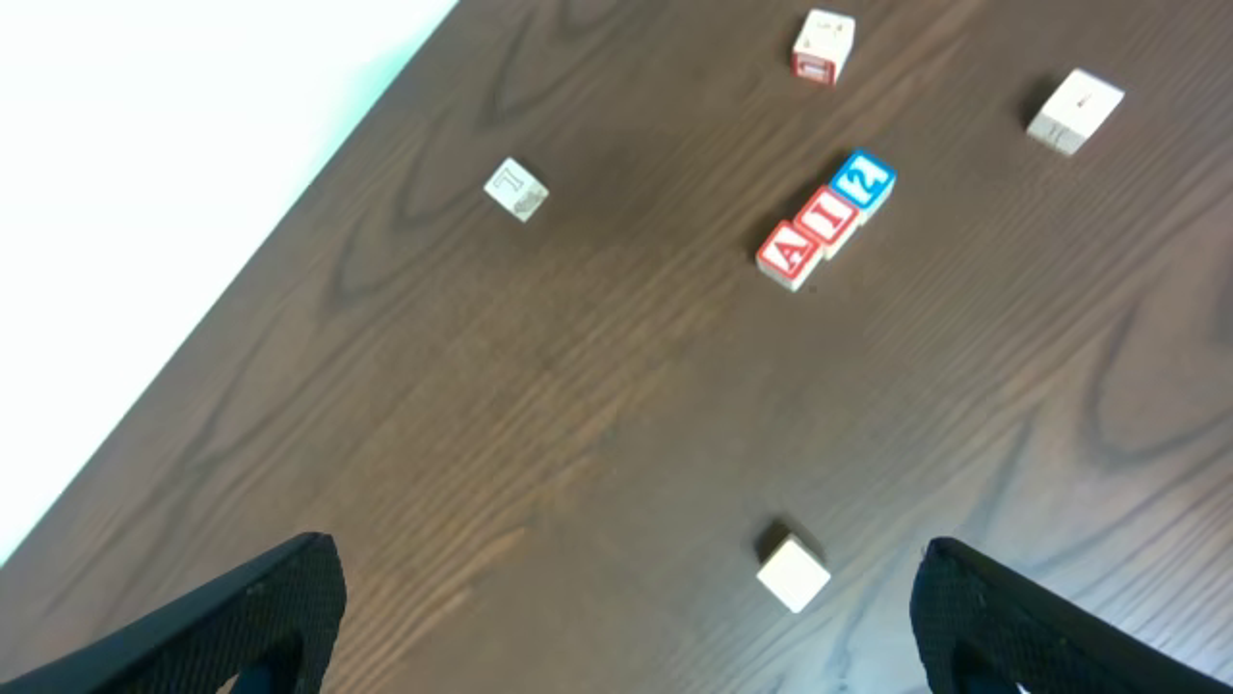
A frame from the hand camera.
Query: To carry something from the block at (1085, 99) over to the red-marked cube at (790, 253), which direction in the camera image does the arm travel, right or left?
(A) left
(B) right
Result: A
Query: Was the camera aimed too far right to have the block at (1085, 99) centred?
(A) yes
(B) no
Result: B
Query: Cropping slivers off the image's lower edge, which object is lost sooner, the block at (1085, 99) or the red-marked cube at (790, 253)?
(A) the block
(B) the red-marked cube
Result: B
